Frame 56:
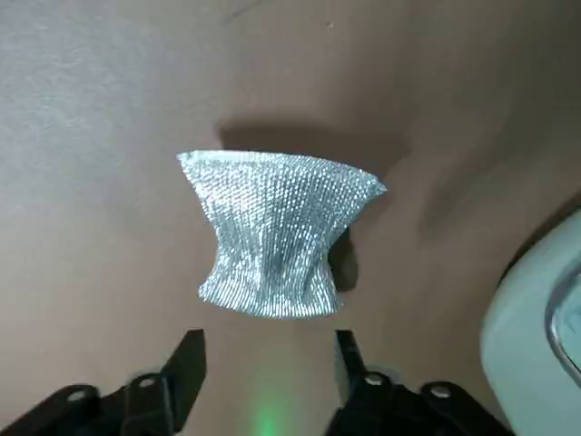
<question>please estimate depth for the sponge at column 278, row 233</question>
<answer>approx. 6.3 in</answer>
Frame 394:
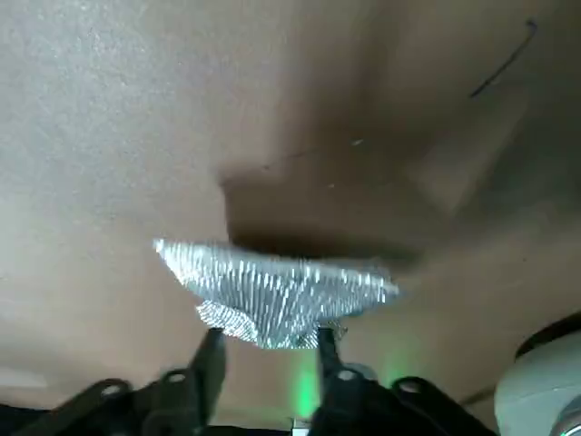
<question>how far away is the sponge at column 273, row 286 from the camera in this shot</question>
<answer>approx. 4.6 in</answer>
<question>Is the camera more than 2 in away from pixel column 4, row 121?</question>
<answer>yes</answer>
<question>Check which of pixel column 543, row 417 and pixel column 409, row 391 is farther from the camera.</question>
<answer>pixel column 543, row 417</answer>
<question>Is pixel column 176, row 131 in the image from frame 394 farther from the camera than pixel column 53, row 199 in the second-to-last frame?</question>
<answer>no</answer>
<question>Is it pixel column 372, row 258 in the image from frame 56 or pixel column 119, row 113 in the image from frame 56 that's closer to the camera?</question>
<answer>pixel column 119, row 113 in the image from frame 56</answer>
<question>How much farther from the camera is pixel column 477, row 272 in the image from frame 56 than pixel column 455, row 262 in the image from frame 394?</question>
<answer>2.6 in</answer>
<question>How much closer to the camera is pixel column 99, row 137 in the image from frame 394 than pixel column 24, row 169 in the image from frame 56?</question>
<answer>2.4 in</answer>
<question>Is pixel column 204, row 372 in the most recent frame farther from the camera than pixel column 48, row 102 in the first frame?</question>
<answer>no</answer>
